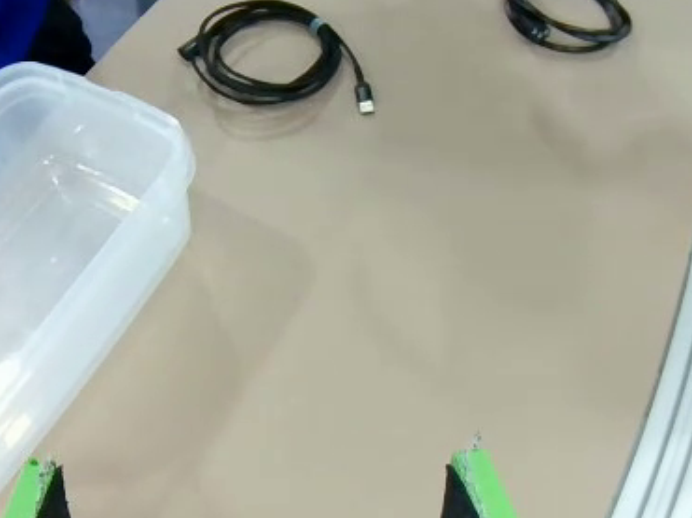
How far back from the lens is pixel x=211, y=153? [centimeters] 58.9 centimeters.
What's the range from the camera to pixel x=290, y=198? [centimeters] It's 56.4 centimeters away.
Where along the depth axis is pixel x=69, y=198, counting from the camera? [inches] Roughly 21.7 inches from the viewpoint.
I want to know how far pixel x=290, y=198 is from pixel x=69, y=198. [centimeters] 19.2 centimeters or so.
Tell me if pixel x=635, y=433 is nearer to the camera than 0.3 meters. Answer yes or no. no
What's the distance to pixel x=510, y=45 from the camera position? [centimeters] The camera is 66.3 centimeters from pixel x=510, y=45.
